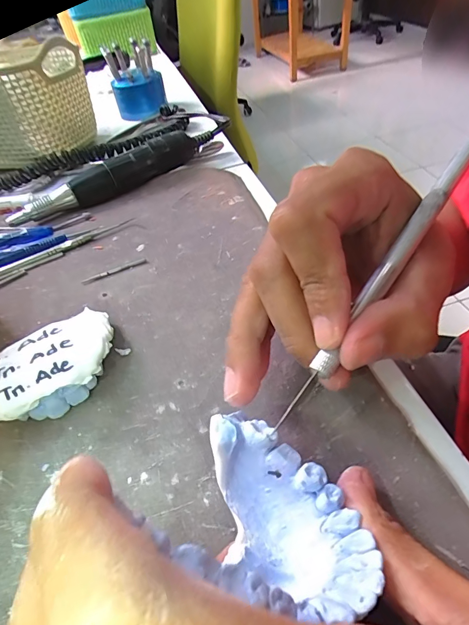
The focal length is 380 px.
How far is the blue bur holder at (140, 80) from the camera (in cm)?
44.0
